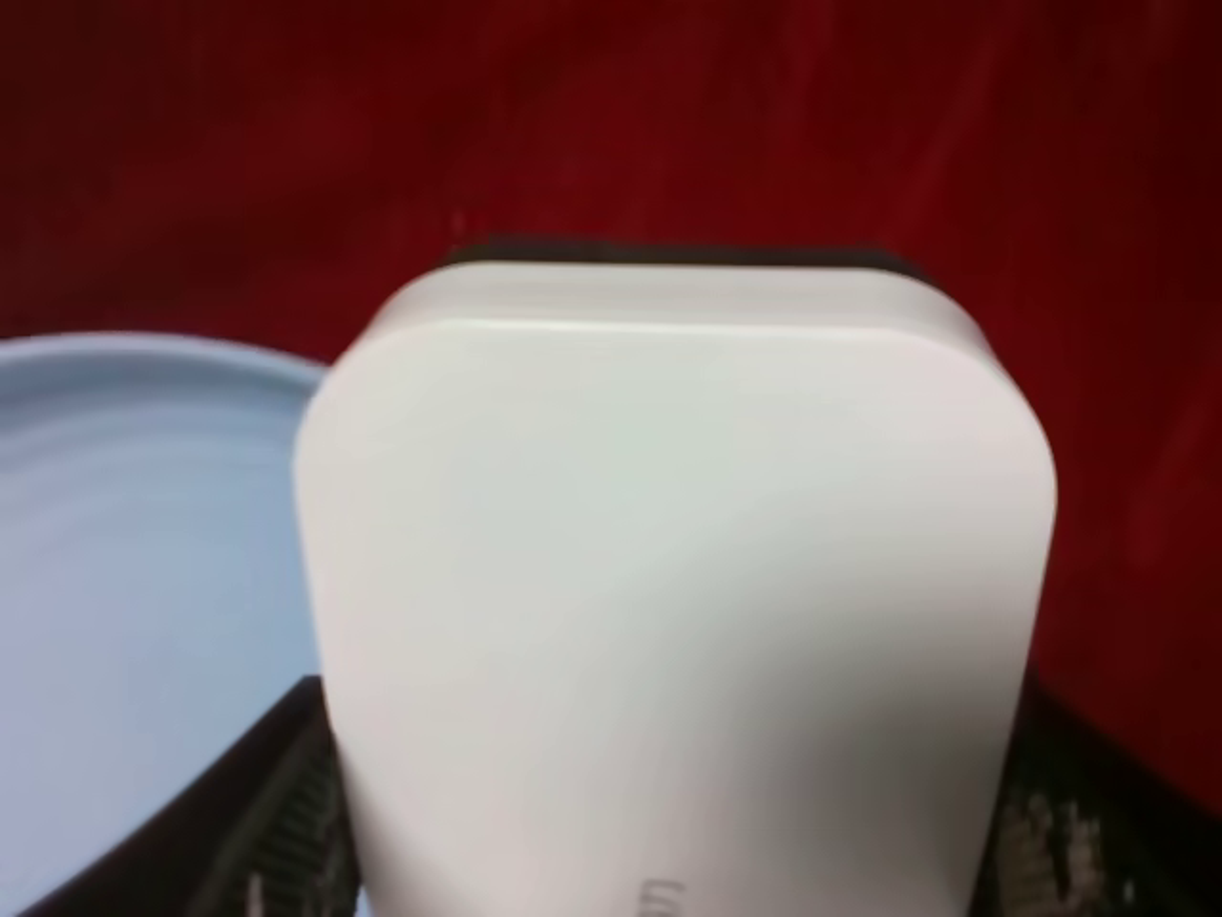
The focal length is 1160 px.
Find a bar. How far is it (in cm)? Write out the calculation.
Position in the image: (669, 591)
Endpoints: (310, 587), (1041, 587)
Apparent span = 1041 - 310 = 731 px
Physical span: about 6.0 cm
Depth = focal length * physical span / apparent span = 1160 * 6.0 / 731 = 9.5 cm
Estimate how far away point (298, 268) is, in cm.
22.3
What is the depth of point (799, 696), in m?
0.100
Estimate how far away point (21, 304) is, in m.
0.226
